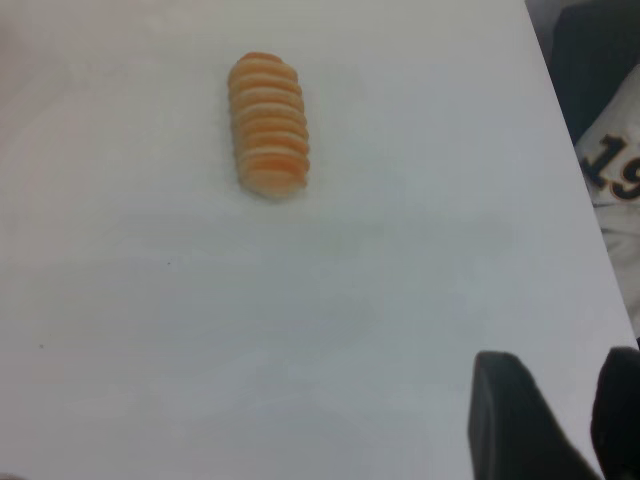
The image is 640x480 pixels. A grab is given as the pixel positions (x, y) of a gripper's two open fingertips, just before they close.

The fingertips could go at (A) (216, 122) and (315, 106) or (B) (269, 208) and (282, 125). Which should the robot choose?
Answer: A

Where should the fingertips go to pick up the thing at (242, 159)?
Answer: [[219, 133], [316, 128]]

